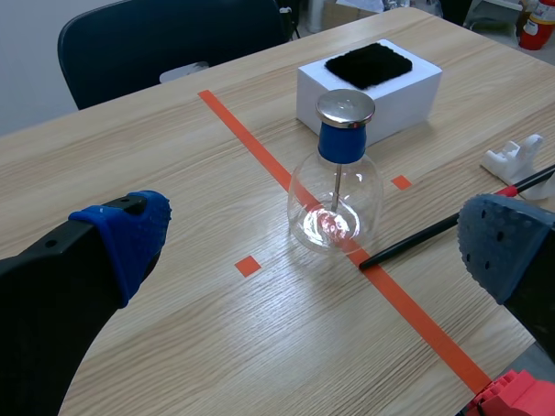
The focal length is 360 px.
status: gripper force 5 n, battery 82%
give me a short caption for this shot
a gripper's view of a tabletop marked with orange tape.
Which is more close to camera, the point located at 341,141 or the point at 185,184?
The point located at 341,141.
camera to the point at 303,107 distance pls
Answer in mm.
~500 mm.
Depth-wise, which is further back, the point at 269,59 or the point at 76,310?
The point at 269,59.
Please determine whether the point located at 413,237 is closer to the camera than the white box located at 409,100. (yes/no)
Yes.
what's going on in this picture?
a clear glass container with a blue neck and shiny metal top sits on a wooden table between two gripper fingers, with a white block and a black stick nearby.
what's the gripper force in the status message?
5 n
